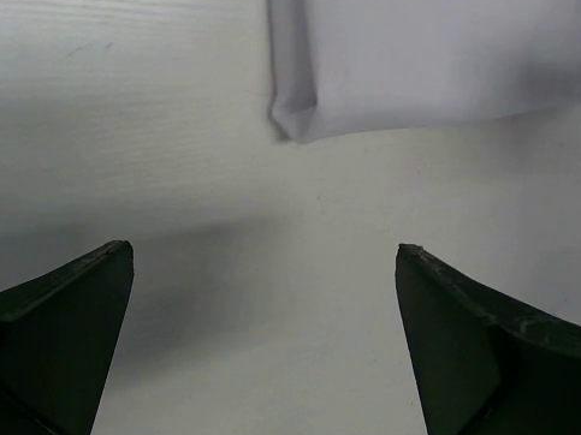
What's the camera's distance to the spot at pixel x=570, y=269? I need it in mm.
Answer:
395 millimeters
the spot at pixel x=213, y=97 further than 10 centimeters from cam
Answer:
Yes
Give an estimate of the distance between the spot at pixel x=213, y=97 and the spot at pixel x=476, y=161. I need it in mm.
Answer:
178 millimeters
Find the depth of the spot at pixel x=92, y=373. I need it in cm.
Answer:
12.1 centimeters
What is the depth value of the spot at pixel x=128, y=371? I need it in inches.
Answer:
8.7 inches
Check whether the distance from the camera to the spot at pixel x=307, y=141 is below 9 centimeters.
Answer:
No
